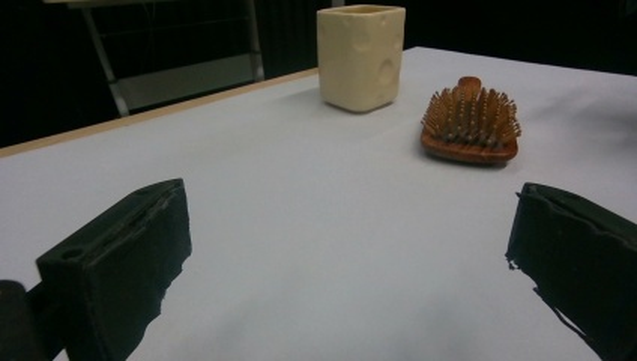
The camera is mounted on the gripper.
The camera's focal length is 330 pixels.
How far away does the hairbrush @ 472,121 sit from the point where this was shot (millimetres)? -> 294 millimetres
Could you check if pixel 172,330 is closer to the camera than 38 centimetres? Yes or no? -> yes
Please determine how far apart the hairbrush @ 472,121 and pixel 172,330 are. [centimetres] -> 28.1 centimetres
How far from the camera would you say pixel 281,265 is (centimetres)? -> 20.0 centimetres
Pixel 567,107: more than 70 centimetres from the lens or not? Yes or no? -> no
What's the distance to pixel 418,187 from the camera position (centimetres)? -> 26.4 centimetres
